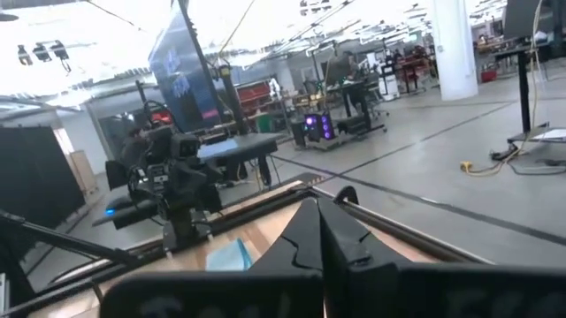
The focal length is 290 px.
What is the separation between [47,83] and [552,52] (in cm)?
671.4

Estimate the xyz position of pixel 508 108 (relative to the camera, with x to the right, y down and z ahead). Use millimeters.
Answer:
(3494, -811, 4391)

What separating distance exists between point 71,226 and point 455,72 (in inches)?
258.90

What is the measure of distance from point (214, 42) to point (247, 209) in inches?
199.57

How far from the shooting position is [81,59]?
4.831 metres

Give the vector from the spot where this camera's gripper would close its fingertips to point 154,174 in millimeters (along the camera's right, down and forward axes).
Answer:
(-274, 10, 470)

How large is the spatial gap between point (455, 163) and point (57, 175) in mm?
5374

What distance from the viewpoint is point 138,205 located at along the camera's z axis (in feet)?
3.400

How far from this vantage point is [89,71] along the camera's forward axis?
192.79 inches

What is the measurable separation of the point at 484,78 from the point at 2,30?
27.772 ft

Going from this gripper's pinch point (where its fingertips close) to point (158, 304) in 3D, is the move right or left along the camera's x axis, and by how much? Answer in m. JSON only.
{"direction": "left", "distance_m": 0.026}

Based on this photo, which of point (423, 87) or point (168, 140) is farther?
point (423, 87)

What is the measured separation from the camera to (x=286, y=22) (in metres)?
5.439

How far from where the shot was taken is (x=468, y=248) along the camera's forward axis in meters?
1.774

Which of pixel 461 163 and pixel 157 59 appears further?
pixel 461 163

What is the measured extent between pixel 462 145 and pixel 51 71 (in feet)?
20.801

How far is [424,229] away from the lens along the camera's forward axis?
2.099 meters

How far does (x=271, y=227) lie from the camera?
2.409ft

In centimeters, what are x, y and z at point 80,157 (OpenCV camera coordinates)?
(-346.6, -4.5, 483.5)

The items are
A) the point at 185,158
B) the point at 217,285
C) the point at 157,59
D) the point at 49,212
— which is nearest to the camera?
the point at 217,285

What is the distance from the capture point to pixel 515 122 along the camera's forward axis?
370.8cm

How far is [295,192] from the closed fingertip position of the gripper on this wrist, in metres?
0.785

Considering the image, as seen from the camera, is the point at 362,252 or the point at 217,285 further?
the point at 362,252

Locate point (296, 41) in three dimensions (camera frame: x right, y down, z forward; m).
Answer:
(0.247, -2.298, 5.531)

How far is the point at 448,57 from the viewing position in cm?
490.7

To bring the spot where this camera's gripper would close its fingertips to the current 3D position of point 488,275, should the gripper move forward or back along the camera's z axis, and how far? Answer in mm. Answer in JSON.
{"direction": "back", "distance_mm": 75}

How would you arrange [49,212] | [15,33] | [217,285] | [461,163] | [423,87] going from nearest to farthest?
[217,285]
[461,163]
[49,212]
[15,33]
[423,87]
